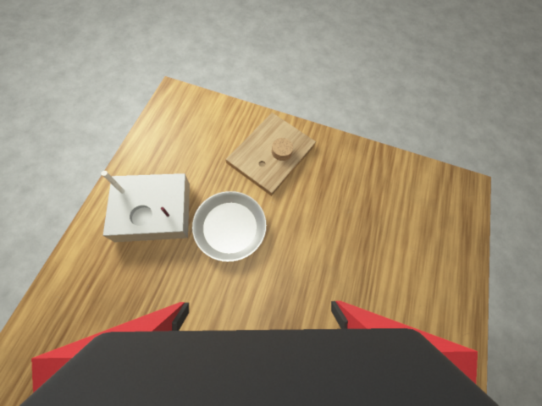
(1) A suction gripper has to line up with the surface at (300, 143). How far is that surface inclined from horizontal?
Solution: 0 degrees.
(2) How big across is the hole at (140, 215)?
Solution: 2.8 centimetres.
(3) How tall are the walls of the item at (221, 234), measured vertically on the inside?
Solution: 1.1 centimetres.
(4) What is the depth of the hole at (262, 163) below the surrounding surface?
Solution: 0.5 centimetres.
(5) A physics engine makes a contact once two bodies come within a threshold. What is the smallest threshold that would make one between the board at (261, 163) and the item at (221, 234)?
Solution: 2.6 centimetres.
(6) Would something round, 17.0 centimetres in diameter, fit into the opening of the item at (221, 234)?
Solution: No.
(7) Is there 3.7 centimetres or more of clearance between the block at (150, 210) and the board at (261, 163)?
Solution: Yes.
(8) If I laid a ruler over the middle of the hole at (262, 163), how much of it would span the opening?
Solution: 1.1 centimetres.
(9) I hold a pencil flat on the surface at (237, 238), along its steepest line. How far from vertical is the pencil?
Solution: 90 degrees.
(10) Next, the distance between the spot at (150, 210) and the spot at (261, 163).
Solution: 17.2 centimetres.
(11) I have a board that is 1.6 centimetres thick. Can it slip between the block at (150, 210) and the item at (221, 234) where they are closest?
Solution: No.
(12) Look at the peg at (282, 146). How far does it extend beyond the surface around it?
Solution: 1.5 centimetres.
